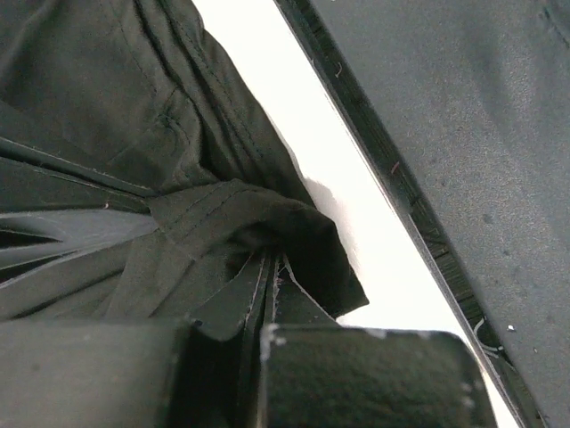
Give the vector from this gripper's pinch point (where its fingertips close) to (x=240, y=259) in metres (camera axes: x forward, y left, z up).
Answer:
(0.001, 0.013, -0.001)

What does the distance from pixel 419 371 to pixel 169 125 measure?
14.4 cm

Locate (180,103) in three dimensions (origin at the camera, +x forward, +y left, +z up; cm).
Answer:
(14.6, 4.3, 4.8)

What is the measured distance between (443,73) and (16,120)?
139 millimetres

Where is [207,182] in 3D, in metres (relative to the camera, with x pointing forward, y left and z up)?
(0.145, 0.031, 0.015)

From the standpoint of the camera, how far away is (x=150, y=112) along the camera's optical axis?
0.500 feet

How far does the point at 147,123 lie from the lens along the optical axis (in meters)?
0.154

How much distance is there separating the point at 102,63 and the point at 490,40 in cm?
15.9

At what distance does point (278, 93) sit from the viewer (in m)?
0.141

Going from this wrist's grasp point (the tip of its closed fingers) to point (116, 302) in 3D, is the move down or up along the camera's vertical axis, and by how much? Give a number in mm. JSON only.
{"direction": "down", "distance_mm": 23}

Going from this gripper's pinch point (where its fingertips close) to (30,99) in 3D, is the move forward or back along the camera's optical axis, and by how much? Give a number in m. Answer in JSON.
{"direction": "forward", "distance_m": 0.022}

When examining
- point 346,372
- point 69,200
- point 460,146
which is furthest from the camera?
point 460,146

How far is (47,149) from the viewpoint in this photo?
106 millimetres

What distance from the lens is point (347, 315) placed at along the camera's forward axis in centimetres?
14.9

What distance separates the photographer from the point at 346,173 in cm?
13.9

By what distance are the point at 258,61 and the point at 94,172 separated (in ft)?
0.249

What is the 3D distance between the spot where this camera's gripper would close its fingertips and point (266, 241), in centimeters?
1.5

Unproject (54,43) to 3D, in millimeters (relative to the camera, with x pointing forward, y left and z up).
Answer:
(164, 108, 83)

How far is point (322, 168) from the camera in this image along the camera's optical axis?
141 millimetres

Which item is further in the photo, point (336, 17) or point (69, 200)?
point (336, 17)

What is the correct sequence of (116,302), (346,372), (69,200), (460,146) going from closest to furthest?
(346,372), (69,200), (460,146), (116,302)

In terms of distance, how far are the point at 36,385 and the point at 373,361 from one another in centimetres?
3.0

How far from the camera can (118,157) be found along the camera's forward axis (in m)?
0.159

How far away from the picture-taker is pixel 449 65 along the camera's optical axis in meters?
0.121

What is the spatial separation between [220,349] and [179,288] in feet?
0.413

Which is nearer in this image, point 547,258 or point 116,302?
point 547,258

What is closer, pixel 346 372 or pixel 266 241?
pixel 346 372
